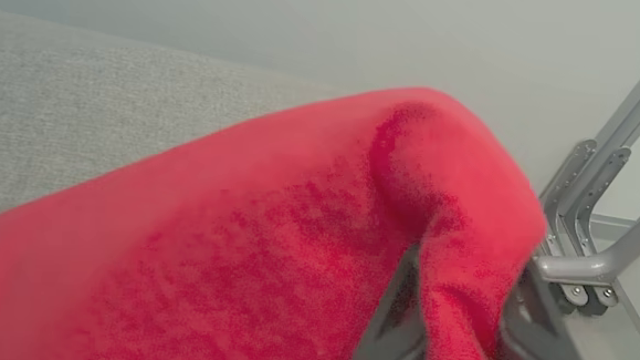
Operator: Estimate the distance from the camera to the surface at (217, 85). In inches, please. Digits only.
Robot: 15.5
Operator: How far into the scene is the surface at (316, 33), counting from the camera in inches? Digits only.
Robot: 26.3
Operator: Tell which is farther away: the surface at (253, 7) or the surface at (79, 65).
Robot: surface at (253, 7)
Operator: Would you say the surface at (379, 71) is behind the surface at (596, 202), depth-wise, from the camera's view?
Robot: No
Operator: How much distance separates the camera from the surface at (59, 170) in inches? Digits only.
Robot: 11.5
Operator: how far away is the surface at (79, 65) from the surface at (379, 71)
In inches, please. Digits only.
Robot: 15.9
